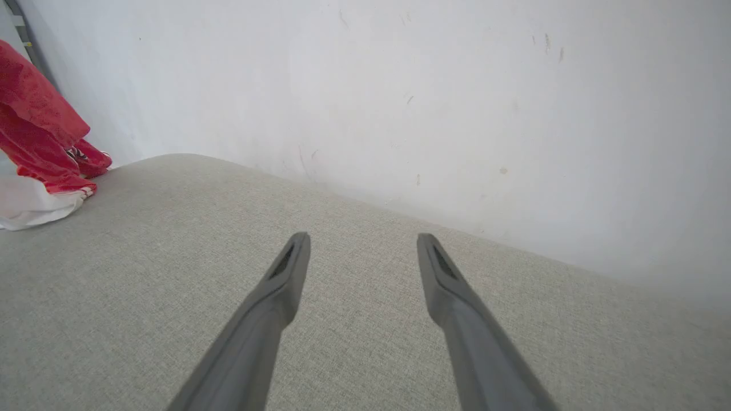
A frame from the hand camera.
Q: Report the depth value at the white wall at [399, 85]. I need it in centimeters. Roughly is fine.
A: 42
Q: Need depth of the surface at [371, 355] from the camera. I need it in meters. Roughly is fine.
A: 0.19
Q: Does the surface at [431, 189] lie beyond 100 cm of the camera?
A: No.
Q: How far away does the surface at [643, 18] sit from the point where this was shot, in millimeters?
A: 259
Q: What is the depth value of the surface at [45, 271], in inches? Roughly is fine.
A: 10
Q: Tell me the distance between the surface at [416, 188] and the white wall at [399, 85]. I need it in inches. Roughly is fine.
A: 7
